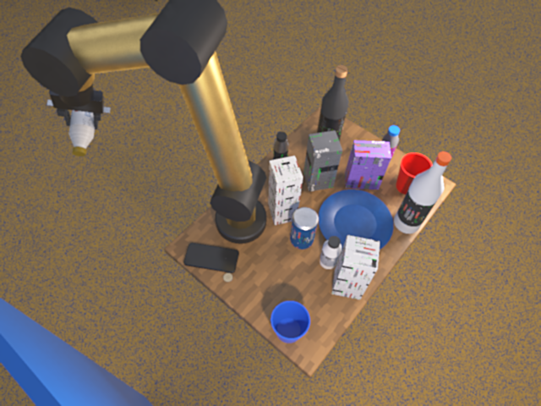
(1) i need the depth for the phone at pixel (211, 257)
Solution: Approximately 46.0 inches.
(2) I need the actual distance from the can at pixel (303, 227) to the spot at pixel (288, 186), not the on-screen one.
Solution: Approximately 4.4 inches.
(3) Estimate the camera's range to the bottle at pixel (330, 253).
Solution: Approximately 43.0 inches.
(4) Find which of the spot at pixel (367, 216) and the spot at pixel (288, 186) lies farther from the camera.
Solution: The spot at pixel (367, 216).
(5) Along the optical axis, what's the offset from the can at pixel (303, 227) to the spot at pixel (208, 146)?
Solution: Approximately -7.0 inches.
